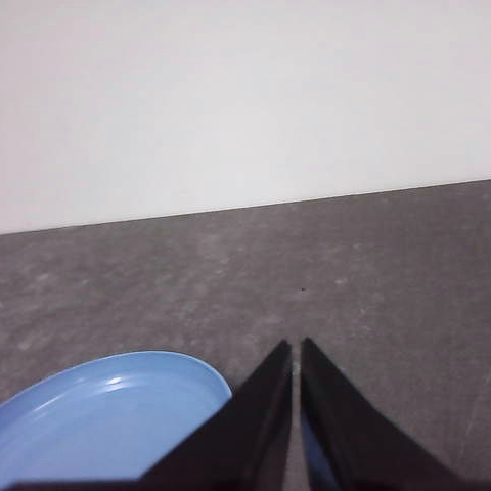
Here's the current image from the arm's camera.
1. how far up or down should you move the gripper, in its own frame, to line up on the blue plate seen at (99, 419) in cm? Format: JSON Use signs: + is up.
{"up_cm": -17.1}
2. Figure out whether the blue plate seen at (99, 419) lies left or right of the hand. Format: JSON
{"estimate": "left"}
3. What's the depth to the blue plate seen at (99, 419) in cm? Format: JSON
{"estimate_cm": 34.0}
